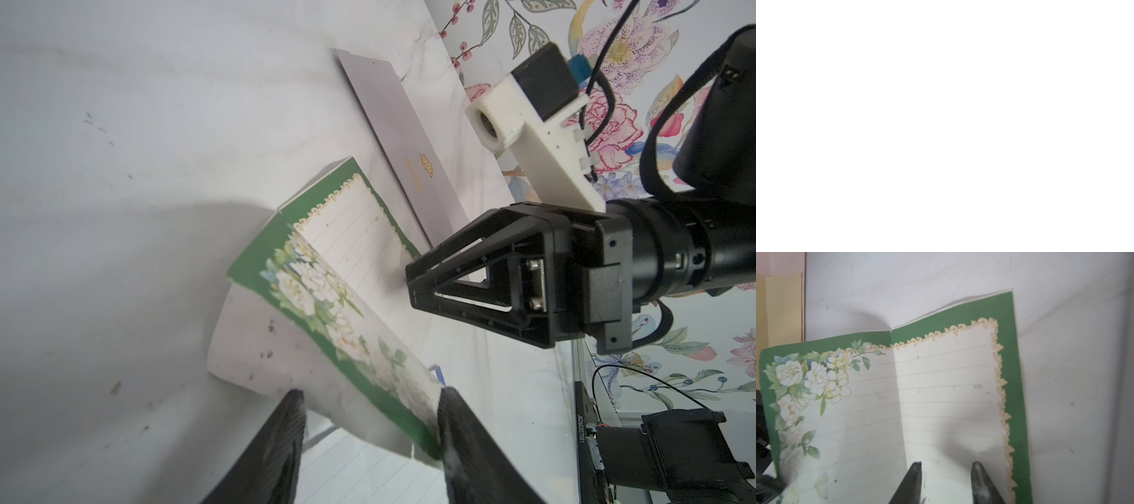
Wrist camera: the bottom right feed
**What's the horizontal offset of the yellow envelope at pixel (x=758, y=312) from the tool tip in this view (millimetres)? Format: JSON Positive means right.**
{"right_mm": -262}

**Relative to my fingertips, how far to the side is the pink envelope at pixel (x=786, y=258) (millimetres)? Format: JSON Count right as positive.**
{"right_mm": -193}

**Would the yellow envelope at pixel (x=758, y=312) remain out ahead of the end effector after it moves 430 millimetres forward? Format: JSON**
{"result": false}

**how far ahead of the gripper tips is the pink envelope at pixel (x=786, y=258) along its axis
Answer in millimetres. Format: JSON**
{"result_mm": 175}

